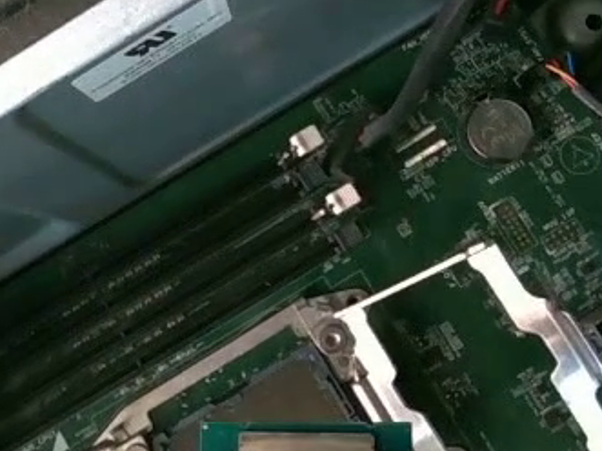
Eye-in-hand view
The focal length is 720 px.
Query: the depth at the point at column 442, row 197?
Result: 9.2 in
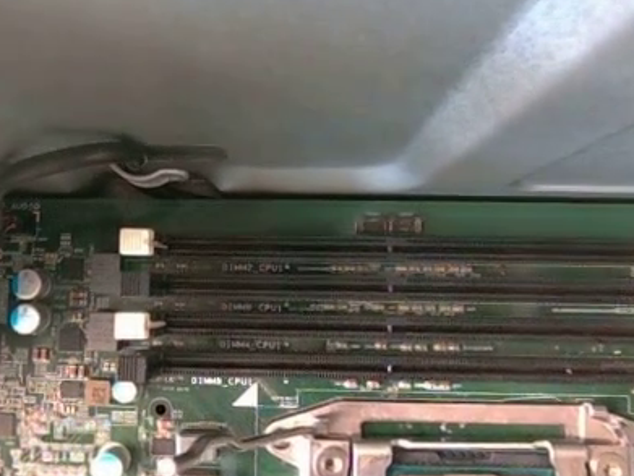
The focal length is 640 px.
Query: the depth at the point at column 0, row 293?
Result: 6.5 in
